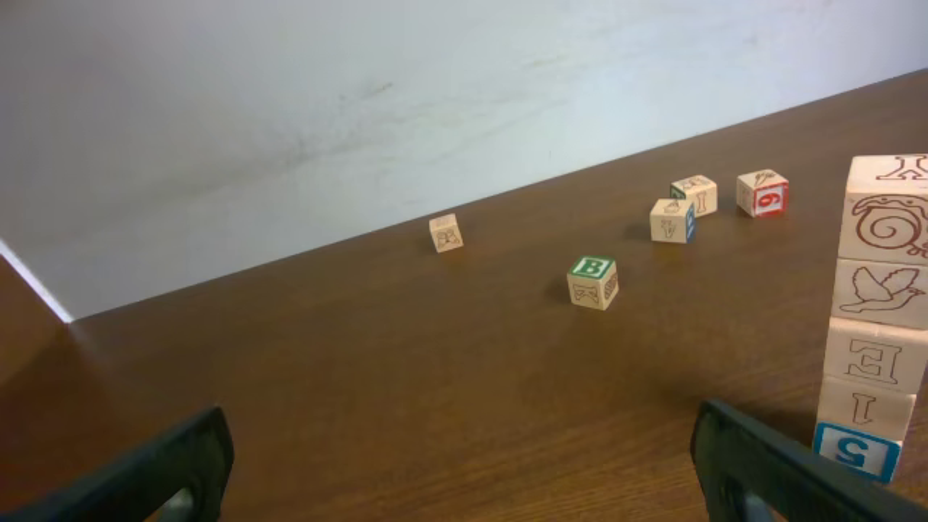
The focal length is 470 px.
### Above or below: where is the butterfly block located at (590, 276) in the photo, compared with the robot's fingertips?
above

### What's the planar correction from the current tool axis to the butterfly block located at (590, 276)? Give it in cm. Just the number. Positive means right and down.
9.9, 10.1

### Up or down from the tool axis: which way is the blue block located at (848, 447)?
down

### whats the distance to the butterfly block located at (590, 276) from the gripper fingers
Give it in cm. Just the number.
29.4

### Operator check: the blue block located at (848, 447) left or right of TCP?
right

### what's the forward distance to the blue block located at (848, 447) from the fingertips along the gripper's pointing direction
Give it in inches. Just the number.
3.5

